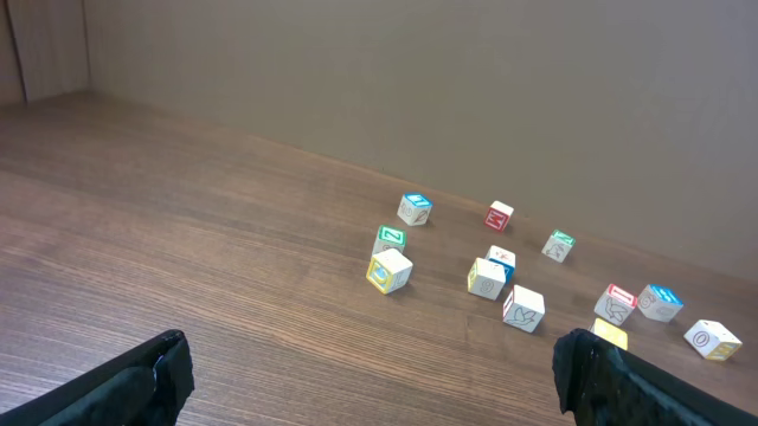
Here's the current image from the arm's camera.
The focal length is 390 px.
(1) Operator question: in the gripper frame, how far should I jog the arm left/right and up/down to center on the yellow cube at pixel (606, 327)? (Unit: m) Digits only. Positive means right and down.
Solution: 0.222, 0.193
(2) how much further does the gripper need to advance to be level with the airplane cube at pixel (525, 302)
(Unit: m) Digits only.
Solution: 0.229
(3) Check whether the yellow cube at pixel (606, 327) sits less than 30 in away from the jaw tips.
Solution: yes
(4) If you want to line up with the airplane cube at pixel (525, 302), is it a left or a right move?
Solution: right
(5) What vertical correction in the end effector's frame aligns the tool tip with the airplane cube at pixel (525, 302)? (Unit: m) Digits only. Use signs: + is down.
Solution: 0.171
